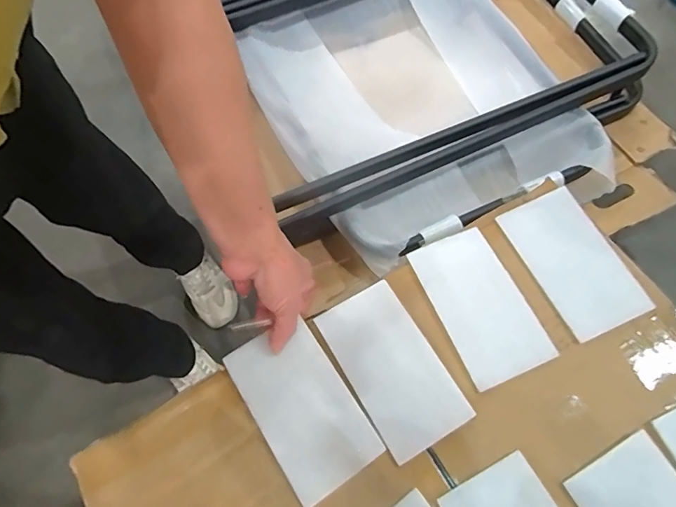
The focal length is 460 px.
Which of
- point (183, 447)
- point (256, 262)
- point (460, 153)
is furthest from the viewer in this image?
point (460, 153)

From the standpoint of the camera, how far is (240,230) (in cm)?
34.7

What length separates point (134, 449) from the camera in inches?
15.46

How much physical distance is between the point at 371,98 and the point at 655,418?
914 millimetres

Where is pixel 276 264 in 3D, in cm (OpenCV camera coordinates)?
(-4.8, 0.8, 36.5)

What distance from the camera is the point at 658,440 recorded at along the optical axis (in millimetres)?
373

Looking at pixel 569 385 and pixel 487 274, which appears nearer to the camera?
pixel 569 385

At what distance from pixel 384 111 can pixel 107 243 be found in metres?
0.75

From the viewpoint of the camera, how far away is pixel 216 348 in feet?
3.33

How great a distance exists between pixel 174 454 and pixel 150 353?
394 mm

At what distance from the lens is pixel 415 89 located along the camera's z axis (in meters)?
1.13

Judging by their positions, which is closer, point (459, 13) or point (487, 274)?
point (487, 274)

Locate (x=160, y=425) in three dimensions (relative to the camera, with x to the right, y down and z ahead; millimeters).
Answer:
(-153, 148, 404)

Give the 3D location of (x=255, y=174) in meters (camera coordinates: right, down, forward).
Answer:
(-0.060, -0.058, 0.341)

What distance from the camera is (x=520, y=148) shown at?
3.153 ft

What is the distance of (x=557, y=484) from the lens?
366mm

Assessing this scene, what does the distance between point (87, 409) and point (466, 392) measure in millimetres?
895

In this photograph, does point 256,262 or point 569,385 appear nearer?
point 256,262

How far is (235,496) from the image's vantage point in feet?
1.24

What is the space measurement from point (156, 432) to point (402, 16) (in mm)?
1170

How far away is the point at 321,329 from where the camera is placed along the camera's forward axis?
427 millimetres

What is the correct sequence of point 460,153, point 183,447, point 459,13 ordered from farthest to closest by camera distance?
point 459,13, point 460,153, point 183,447

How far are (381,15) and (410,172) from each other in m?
0.54
